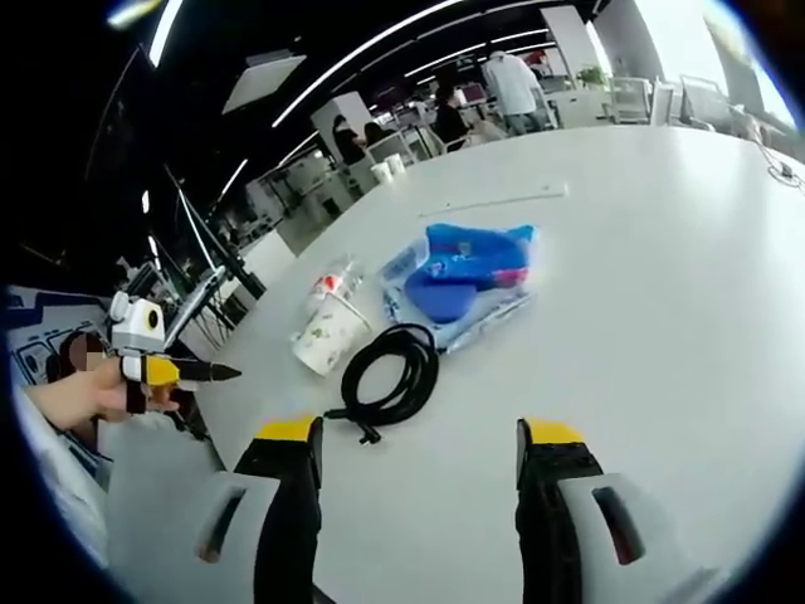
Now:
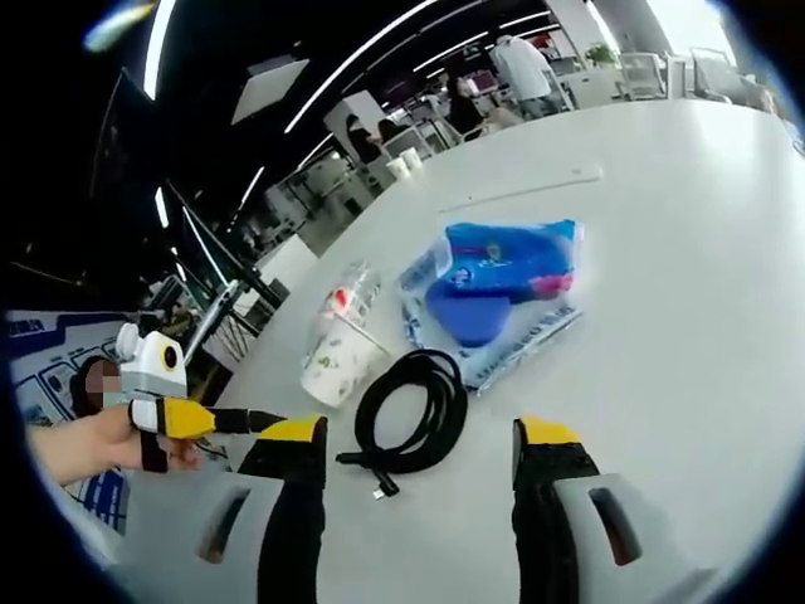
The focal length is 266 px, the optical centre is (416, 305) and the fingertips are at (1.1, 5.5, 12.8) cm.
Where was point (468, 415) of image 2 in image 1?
[440, 373]
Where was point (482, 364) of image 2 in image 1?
[452, 333]
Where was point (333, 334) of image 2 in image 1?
[326, 309]
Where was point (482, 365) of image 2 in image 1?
[452, 334]
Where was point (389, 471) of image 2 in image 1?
[372, 424]
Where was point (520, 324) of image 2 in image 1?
[483, 306]
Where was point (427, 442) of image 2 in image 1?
[404, 397]
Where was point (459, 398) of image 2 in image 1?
[432, 361]
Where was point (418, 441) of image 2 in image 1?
[396, 396]
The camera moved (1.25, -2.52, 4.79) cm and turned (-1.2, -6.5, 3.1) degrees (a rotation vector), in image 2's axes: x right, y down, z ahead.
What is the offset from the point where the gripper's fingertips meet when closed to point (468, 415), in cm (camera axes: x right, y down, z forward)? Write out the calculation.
Same point in image 1: (440, 373)
Lens distortion: too large to triangulate
Depth by eye ≈ 18.1 cm
Right of the camera ≈ 3.9 cm
Down from the camera ≈ 8.1 cm
From the fingertips = (right, down, depth) − fingertips = (3.9, 8.1, 18.1) − (1.1, 5.5, 12.8) = (2.8, 2.6, 5.3) cm
Would the fingertips close on that exact spot? no
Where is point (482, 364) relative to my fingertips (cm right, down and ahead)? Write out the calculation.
Same point in image 1: (452, 333)
Lens distortion: small
Without the rotation = (452, 333) rotated by (1.2, 6.5, -3.1) degrees = (485, 325)
Disparity in y = 325 − 364 = -39 px
Pixels from centre = 325 − 305 = 20 px
Depth = (focal length × move down − pixels from centre × move ahead) ÷ disparity = (266 × (-2.52) − 20 × 4.79) ÷ (-39) = (-670.32 − 95.8) ÷ (-39) = -766.12 ÷ (-39) = 19.6 cm
Right of the camera ≈ 5.1 cm
Down from the camera ≈ 4.5 cm
From the fingertips = (right, down, depth) − fingertips = (5.1, 4.5, 19.6) − (1.1, 5.5, 12.8) = (4.0, -1.0, 6.8) cm
Would the fingertips close on that exact spot? no
